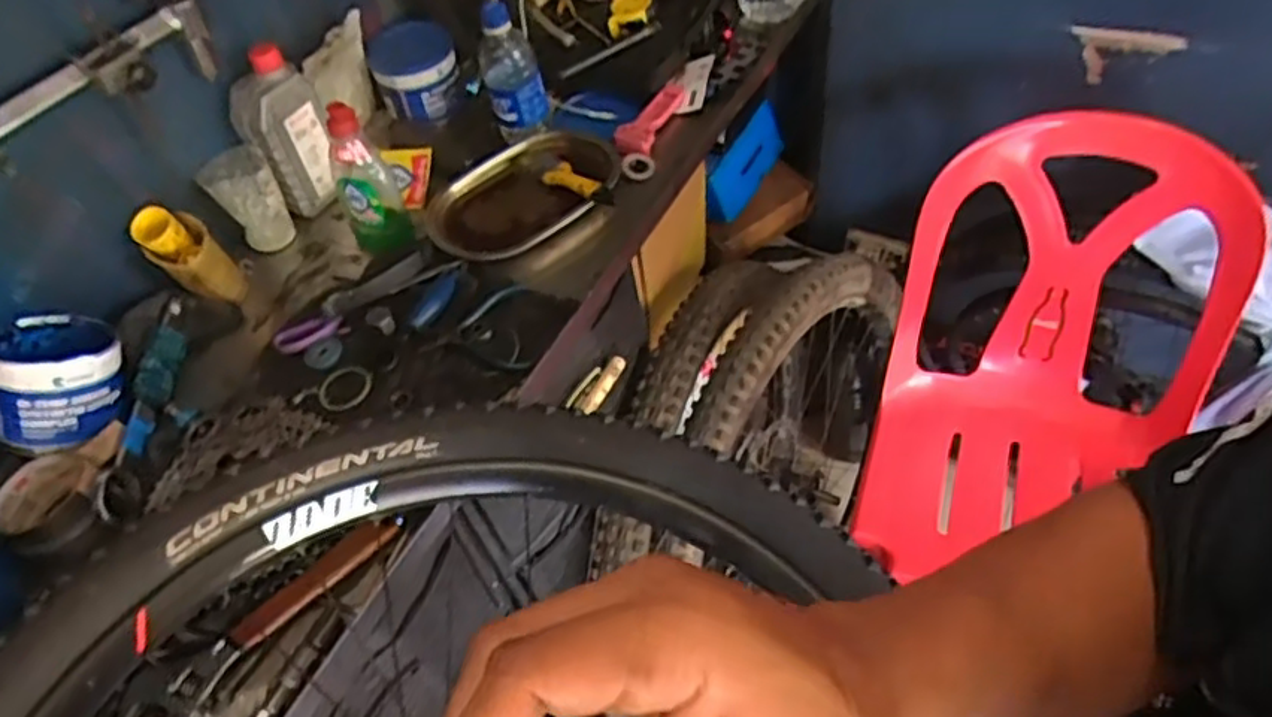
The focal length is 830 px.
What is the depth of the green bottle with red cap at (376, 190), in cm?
87.3
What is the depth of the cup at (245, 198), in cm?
91.2
